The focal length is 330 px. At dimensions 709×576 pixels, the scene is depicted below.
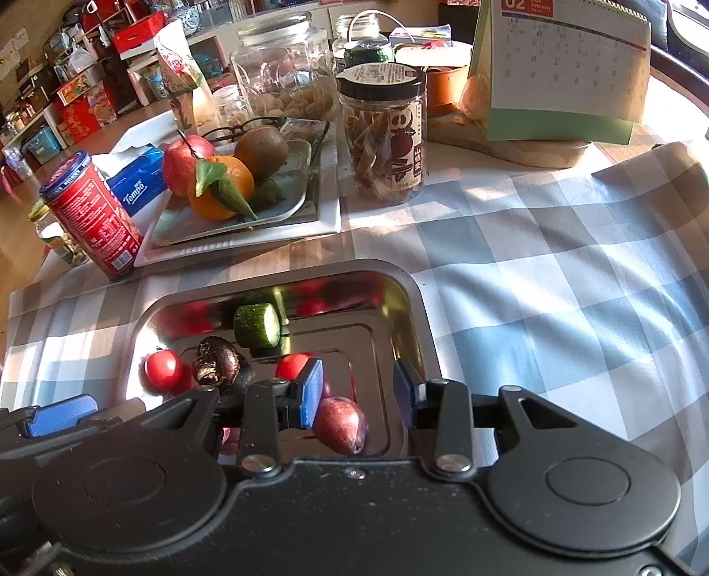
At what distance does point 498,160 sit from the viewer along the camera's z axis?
1.196 ft

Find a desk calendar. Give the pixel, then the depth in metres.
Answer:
(563,67), 0.251 metres

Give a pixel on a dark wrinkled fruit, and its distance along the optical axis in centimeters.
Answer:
(217, 363), 23.1 centimeters

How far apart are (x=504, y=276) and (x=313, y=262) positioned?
0.17 meters

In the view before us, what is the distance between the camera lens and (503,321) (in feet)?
0.81

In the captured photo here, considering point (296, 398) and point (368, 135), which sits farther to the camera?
point (368, 135)

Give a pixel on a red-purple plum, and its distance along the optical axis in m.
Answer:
(341, 426), 0.190 m

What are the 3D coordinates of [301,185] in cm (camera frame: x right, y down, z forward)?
(-5.8, -10.7, 33.1)

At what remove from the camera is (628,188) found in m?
0.31

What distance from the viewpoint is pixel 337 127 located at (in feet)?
1.39

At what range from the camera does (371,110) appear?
0.26 m

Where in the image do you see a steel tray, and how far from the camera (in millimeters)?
(417,306), 229 millimeters

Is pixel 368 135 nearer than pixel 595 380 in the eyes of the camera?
No

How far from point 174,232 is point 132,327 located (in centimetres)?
11.4

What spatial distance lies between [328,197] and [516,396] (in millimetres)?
281

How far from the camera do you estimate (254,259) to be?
12.50 inches

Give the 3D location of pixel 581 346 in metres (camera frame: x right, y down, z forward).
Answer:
(0.183, 0.047, 0.222)

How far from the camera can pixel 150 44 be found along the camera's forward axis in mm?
1382

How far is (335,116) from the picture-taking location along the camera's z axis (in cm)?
44.7

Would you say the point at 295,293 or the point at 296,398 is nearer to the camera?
the point at 296,398

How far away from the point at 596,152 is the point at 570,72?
164 mm
